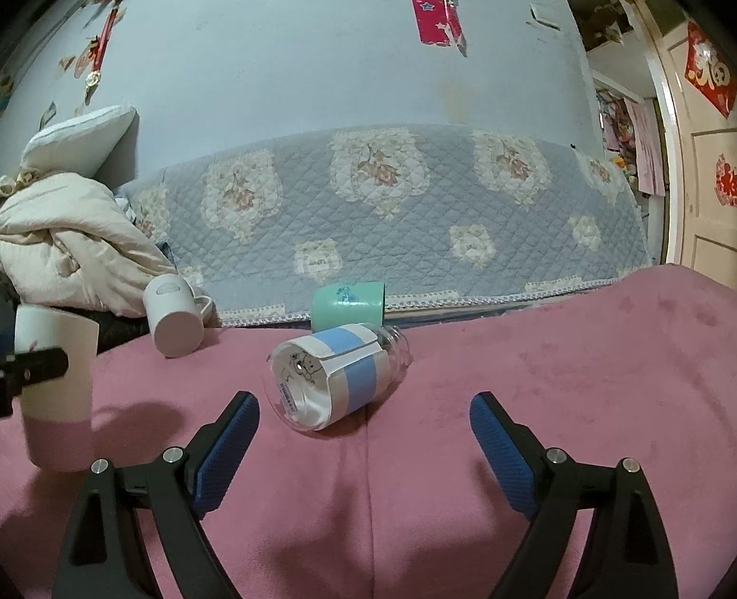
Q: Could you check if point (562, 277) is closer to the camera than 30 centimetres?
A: no
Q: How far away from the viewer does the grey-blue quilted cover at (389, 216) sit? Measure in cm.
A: 53.1 centimetres
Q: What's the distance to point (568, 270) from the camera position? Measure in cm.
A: 49.8 centimetres
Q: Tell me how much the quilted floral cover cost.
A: Can't tell the price from the photo.
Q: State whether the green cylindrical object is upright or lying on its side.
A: Lying on its side.
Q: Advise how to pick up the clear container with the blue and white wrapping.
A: Grip gently around its middle.
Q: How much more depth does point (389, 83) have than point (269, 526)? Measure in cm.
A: 42.4 centimetres
